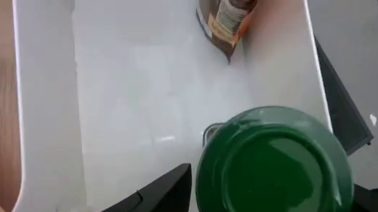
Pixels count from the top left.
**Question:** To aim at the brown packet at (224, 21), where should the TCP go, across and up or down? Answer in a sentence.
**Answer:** Correction is 1 cm to the left and 7 cm up.

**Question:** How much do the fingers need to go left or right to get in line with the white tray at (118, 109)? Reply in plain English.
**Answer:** Roughly 8 cm to the left for the white tray at (118, 109).

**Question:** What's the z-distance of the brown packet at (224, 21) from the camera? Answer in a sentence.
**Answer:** The depth is 14 cm.

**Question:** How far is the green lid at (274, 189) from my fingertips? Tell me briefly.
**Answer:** Around 5 cm to the green lid at (274, 189).

